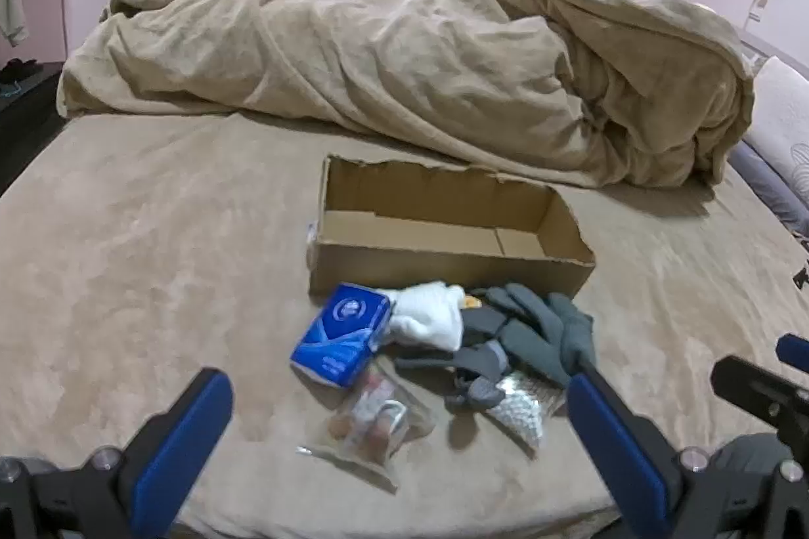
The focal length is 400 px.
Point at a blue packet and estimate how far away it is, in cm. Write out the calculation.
Pixel: (341, 331)
Opposite edges: (315, 379), (375, 291)
Apparent size = sqrt((375 - 315)**2 + (379 - 291)**2) = 107 px
Physical size ~ 7.6 cm
Distance from the camera = focal length * physical size / apparent size = 400 * 7.6 / 107 = 28.4 cm
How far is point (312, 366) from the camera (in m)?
0.268
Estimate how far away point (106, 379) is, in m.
0.245
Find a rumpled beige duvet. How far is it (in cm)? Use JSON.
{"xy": [400, 54], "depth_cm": 49.6}
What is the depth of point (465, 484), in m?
0.263
